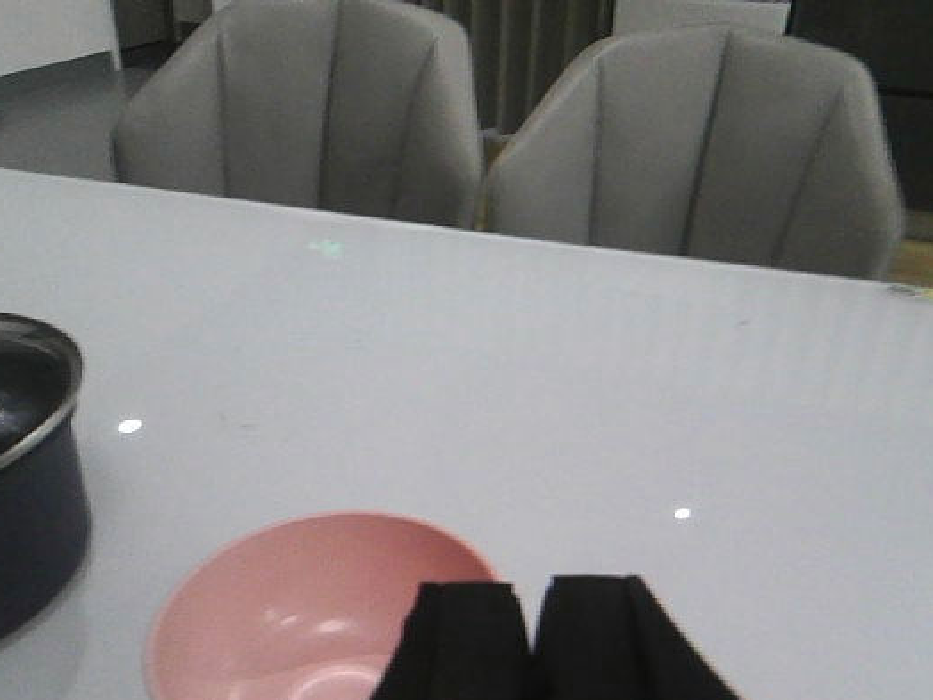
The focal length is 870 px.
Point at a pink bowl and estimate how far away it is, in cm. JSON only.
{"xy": [273, 645], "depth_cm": 37.6}
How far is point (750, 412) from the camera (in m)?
0.595
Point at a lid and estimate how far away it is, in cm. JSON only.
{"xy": [11, 366], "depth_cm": 45.0}
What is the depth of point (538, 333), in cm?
68.5
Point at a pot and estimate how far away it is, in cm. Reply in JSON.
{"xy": [15, 488], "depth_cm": 36.3}
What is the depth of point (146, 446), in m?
0.530
